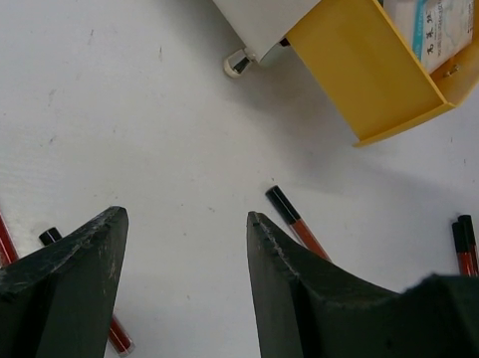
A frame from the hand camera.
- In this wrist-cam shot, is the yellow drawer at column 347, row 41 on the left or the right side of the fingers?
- Right
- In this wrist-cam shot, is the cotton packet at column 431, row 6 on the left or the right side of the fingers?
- Right
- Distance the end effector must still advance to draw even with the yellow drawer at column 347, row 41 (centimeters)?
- 15.8 cm
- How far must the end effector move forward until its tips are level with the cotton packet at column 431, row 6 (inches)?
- 8.3 in
